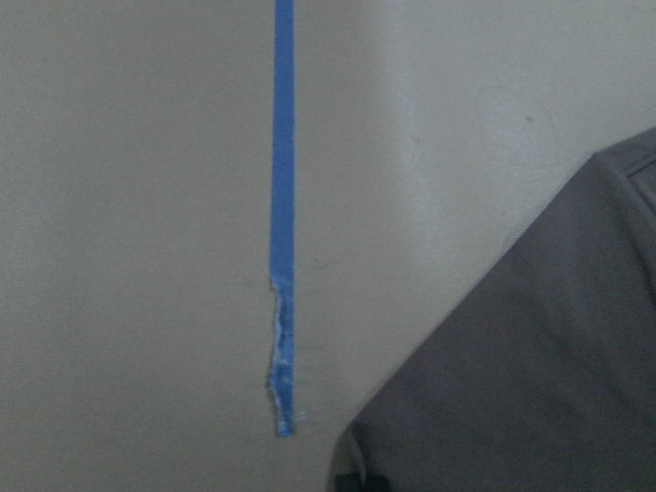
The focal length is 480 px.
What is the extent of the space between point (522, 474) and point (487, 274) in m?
0.08

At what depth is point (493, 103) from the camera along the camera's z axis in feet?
0.79

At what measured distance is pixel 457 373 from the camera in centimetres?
18.1

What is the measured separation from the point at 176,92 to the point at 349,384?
157 millimetres

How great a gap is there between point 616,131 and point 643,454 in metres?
0.15

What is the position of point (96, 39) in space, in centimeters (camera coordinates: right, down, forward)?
(-11.7, -10.5, 23.9)

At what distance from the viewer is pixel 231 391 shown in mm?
173

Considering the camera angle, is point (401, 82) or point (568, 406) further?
point (401, 82)

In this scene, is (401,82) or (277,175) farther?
(401,82)

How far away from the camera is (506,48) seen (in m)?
0.26

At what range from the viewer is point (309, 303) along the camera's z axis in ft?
0.62

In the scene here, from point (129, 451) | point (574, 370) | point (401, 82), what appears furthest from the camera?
point (401, 82)

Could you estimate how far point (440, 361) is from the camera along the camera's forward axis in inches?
7.19

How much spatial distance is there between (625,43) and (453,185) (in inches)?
5.77

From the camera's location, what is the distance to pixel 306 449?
6.57 inches

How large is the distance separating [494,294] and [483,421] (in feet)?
0.17

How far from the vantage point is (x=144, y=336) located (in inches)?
7.06

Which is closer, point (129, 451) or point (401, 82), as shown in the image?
point (129, 451)

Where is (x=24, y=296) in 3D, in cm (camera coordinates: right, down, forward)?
(-11.7, 1.8, 18.3)

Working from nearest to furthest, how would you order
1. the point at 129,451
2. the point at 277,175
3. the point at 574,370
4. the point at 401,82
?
the point at 129,451, the point at 574,370, the point at 277,175, the point at 401,82

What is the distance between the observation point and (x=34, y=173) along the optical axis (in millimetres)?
205

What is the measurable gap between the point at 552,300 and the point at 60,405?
0.19 m

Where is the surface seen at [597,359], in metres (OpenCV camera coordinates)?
(0.106, 0.043, 0.187)
